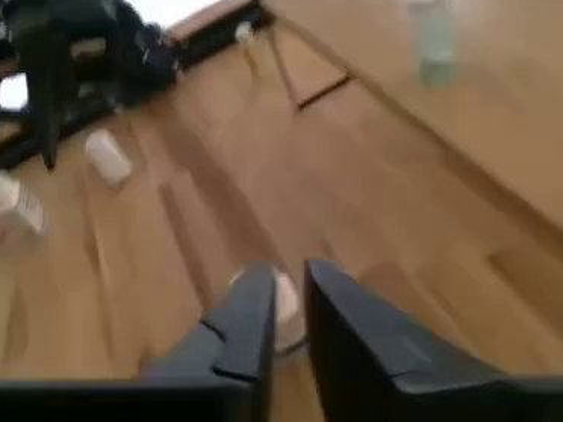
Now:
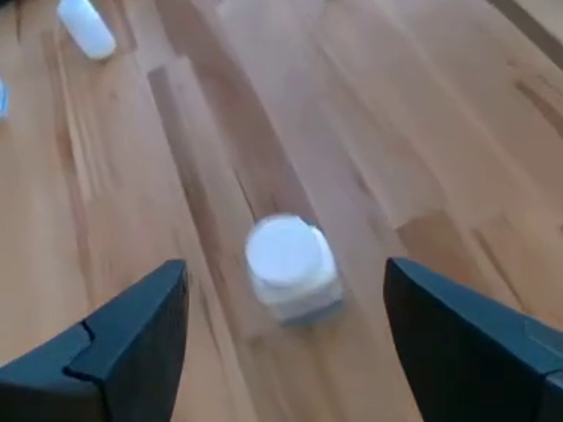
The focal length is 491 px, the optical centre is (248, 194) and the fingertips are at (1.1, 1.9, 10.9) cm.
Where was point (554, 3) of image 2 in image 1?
[410, 93]
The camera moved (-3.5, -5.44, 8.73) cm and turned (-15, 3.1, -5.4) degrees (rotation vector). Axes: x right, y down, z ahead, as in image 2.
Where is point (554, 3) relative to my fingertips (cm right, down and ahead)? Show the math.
Match in image 1: (410, 93)
Lens distortion: small
Without the rotation = (410, 93) rotated by (15, -3.1, 5.4) degrees = (410, -32)
Shift in x = 410 − 554 = -144 px
Pixels from centre = 410 − 248 = 162 px
Depth = (focal length × move right − pixels from centre × move ahead) ÷ shift = (491 × (-3.5) − 162 × 8.73) ÷ (-144) = (-1718.5 − 1414.26) ÷ (-144) = -3132.76 ÷ (-144) = 21.8 cm
Right of the camera ≈ 13.8 cm
Down from the camera ≈ -8.5 cm
From the fingertips = (right, down, depth) − fingertips = (13.8, -8.5, 21.8) − (1.1, 1.9, 10.9) = (12.7, -10.4, 10.9) cm
Is that point where the fingertips would close? no
